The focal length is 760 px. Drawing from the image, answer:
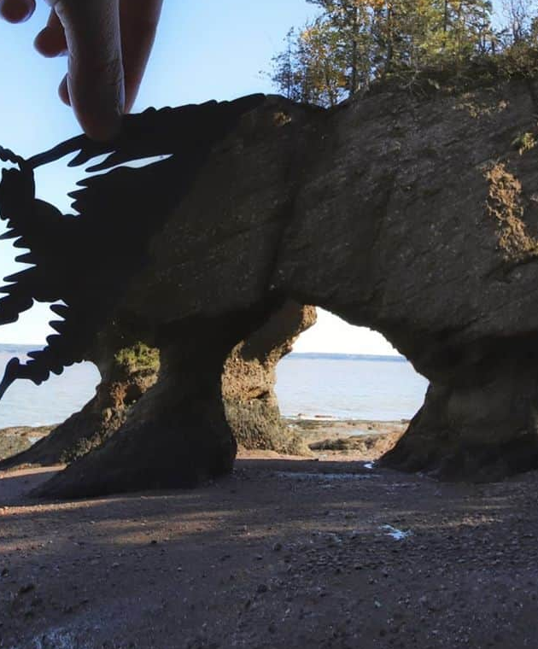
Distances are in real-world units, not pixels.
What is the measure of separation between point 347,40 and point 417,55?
2122mm

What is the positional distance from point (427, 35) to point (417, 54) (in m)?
0.69

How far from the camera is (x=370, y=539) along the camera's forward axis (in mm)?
6072

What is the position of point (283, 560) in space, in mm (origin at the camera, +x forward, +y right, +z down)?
(5667, 109, 1747)

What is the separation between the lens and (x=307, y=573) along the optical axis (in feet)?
17.7

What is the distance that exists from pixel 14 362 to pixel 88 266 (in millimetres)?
1442

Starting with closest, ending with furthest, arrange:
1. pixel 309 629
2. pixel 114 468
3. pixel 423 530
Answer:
pixel 309 629 → pixel 423 530 → pixel 114 468

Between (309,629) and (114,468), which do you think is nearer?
(309,629)

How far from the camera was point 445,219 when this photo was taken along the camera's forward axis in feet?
28.1

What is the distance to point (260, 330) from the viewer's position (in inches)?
626

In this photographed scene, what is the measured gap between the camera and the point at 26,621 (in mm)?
4926

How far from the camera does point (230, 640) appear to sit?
178 inches

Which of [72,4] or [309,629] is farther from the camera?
[309,629]

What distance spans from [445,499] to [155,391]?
4.21m

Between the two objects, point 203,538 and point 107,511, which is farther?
point 107,511

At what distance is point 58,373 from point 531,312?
18.0 ft

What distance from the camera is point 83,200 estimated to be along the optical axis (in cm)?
898

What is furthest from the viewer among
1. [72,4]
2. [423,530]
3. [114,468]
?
[114,468]

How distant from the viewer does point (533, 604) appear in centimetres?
469

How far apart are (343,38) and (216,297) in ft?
16.7

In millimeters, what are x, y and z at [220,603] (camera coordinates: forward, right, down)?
(4988, -316, 1815)

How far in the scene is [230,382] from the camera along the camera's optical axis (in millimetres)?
15413

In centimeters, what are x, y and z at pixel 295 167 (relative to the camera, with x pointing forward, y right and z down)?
(933, 32, -195)
